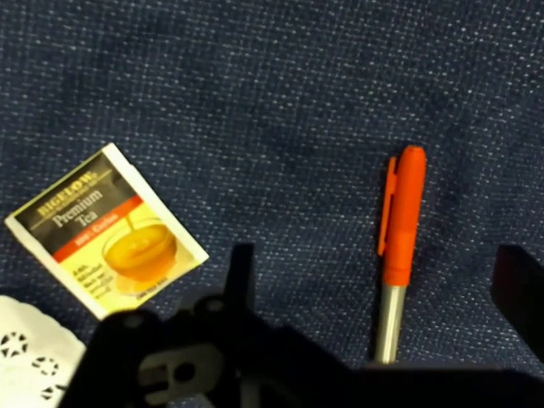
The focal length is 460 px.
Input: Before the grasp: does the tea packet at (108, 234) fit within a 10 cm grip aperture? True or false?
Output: True
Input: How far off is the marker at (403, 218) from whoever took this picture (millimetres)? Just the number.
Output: 203
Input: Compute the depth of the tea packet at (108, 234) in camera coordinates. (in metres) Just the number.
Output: 0.193
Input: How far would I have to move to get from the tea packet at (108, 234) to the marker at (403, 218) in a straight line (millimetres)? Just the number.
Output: 127
